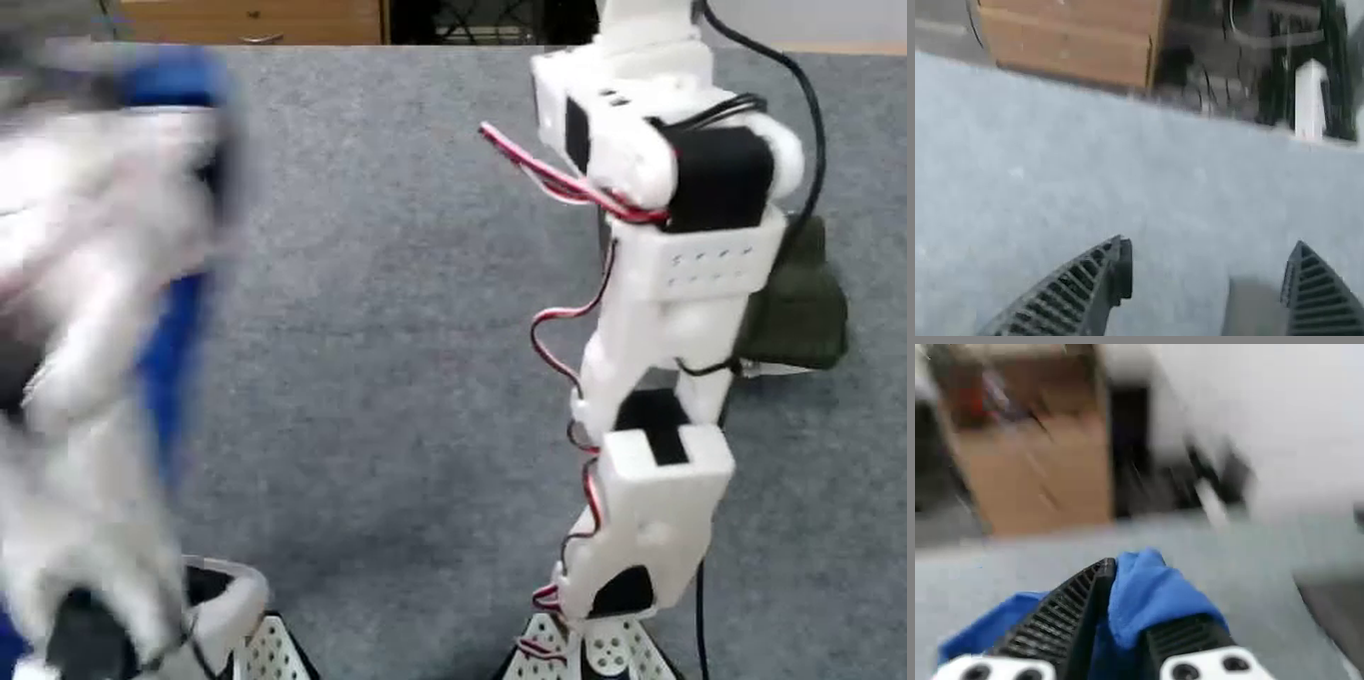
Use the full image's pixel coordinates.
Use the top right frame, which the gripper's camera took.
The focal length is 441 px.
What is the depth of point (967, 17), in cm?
155.2
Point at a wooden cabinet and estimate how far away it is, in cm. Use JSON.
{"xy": [1076, 9], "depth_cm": 115.1}
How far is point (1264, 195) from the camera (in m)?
0.418
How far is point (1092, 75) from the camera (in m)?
1.327
